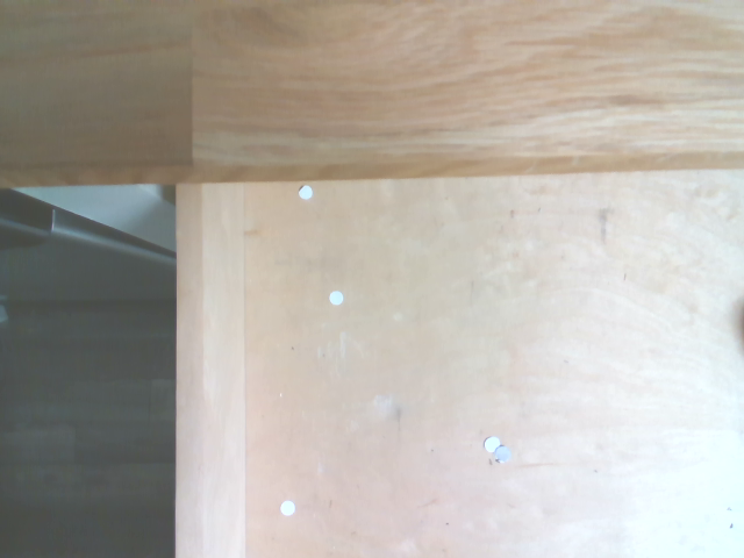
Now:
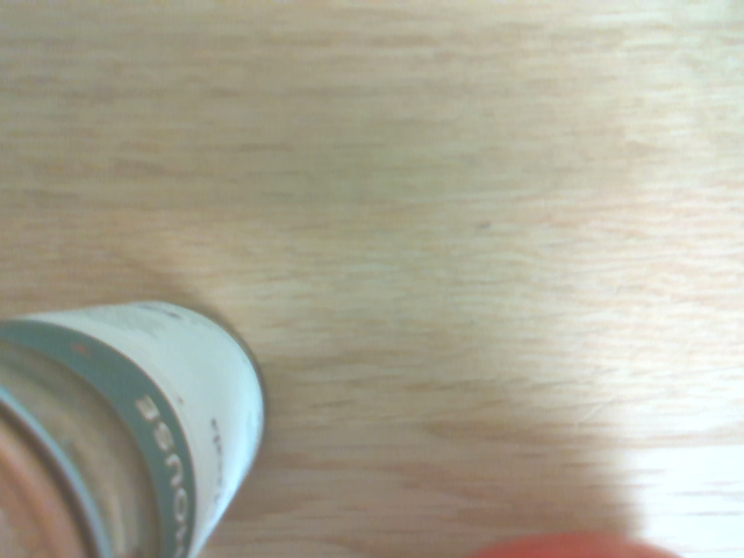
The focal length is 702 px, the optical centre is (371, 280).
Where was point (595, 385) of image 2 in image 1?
out of view
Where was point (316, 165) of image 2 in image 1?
out of view
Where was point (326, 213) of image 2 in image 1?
out of view
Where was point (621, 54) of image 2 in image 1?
out of view
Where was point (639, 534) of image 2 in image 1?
out of view
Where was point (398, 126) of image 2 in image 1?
out of view
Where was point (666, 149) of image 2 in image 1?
out of view
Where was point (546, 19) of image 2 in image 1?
out of view
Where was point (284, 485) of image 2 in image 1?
out of view
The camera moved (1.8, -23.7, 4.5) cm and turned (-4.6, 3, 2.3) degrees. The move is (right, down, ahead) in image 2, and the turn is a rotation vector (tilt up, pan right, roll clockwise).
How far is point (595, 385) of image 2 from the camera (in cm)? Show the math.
Same point in image 1: out of view, so can't triangulate
Estimated depth: about 14.8 cm
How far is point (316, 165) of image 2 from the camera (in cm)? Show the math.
Same point in image 1: out of view, so can't triangulate
Estimated depth: about 14.5 cm
